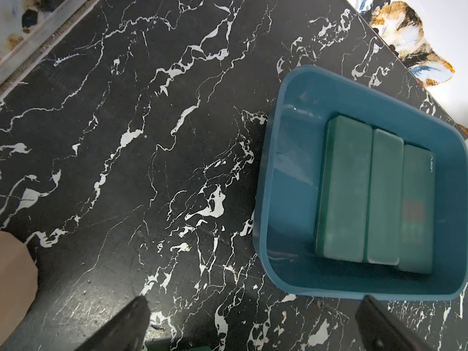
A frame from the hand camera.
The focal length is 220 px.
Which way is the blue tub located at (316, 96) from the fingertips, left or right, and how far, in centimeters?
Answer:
Around 8.4 centimeters to the right.
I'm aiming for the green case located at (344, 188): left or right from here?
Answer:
I'm going with right.
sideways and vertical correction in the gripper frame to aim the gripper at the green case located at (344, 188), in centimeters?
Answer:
It's 12.8 centimeters to the right and 5.6 centimeters down in the gripper's frame.
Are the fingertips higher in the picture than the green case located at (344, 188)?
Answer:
No.
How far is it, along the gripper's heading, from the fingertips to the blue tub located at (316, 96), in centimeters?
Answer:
Approx. 25.5 centimeters.
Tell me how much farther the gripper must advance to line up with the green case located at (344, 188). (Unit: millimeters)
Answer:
213 millimeters from the fingertips.
